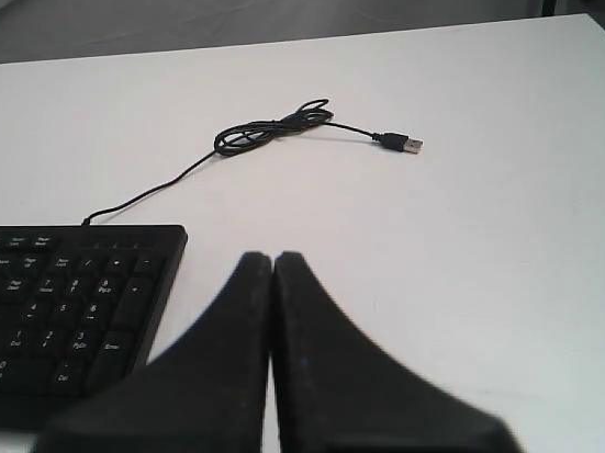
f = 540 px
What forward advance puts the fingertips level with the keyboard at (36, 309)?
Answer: Estimated 18 centimetres.
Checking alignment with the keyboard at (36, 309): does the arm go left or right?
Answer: That's left.
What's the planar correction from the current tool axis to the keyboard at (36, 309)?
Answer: Move the gripper 14 centimetres to the left and 12 centimetres down.
